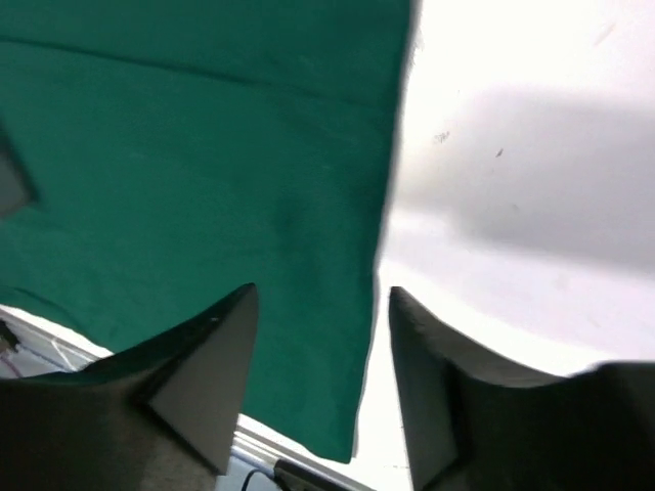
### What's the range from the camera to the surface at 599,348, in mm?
~168 mm.

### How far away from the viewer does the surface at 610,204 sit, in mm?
~130 mm.

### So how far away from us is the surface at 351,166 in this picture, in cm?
~15.9 cm.

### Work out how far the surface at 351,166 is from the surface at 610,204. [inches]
~3.5 in.

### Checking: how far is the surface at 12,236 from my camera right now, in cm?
~33.3 cm.

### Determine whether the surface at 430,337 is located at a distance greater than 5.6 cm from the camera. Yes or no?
Yes.

